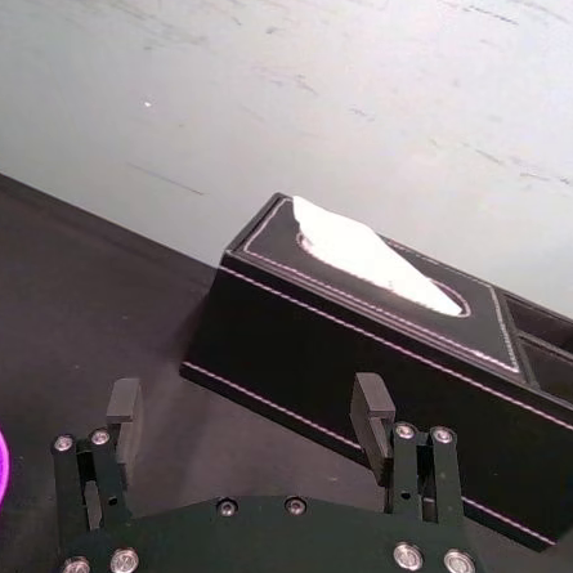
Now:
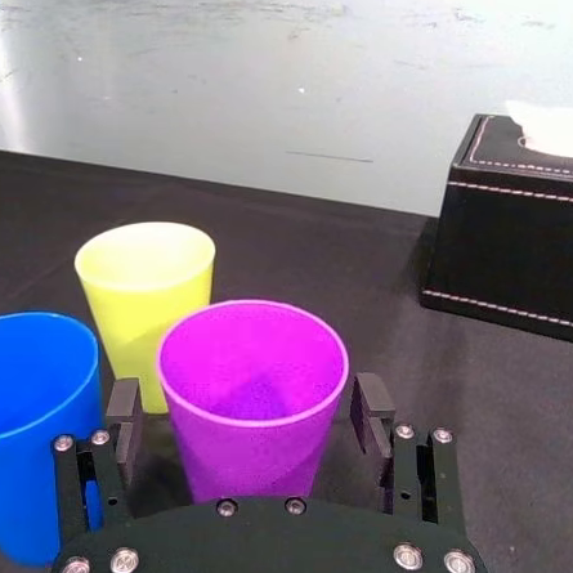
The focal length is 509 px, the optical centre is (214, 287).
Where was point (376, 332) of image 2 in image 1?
hidden
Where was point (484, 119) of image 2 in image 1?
[281, 200]
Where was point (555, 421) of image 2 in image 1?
hidden
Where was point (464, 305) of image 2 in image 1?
[217, 383]
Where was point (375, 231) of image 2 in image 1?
[167, 279]
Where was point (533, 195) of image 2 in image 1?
[289, 299]
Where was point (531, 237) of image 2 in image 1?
[281, 336]
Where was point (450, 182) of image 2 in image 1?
[221, 266]
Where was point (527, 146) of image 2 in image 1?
[302, 243]
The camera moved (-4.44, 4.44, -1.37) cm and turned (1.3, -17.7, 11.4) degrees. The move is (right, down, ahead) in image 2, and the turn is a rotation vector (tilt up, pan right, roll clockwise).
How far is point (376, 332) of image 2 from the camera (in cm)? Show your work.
Same point in image 1: hidden, so can't triangulate
Estimated depth ≈ 30.7 cm
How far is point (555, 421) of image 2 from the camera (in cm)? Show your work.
Same point in image 1: hidden, so can't triangulate
Estimated depth ≈ 24.4 cm
